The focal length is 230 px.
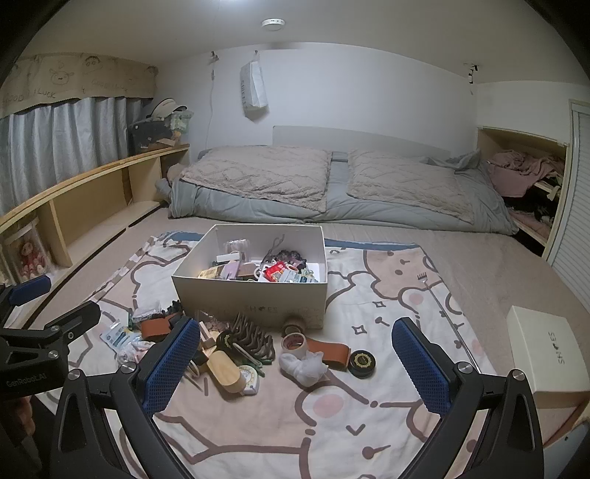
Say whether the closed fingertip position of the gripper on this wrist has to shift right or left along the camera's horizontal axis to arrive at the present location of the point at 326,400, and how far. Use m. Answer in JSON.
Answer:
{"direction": "right", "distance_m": 0.044}

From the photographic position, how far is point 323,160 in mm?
1108

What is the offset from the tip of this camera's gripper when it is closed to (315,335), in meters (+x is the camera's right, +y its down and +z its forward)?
(0.035, 0.124, 0.292)

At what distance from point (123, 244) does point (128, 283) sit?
1.002ft

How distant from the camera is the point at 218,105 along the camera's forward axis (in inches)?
43.84

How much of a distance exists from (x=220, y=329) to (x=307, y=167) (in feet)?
2.847

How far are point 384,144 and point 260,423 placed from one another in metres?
1.404

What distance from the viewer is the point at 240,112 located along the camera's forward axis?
114.1cm

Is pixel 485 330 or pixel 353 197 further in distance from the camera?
pixel 353 197

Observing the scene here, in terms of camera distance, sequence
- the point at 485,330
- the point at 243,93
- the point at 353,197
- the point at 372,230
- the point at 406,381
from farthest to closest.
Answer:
1. the point at 243,93
2. the point at 353,197
3. the point at 372,230
4. the point at 485,330
5. the point at 406,381

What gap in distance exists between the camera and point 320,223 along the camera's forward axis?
38.47 inches

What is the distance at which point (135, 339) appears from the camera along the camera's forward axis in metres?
0.355

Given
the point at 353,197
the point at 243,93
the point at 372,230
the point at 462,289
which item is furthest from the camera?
the point at 243,93

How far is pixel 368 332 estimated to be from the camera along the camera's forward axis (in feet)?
1.393

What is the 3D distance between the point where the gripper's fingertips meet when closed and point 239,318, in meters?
0.267

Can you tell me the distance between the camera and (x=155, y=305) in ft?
1.431

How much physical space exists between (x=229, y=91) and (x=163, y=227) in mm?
902

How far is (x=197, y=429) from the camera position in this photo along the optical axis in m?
0.231

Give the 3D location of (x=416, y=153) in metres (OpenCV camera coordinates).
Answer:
(0.739, -0.619, 1.178)

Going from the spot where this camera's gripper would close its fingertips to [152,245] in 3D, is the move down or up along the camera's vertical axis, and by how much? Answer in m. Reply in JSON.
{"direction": "up", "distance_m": 0.063}

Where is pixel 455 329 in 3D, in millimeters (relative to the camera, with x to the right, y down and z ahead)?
(354, 170, 396)

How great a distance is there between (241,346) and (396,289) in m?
0.414

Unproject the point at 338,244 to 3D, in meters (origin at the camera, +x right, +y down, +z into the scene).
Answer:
(0.137, -0.031, 0.750)

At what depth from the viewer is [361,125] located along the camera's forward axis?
3.766 ft

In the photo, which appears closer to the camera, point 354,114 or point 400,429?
point 400,429

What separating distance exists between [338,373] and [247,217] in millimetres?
755
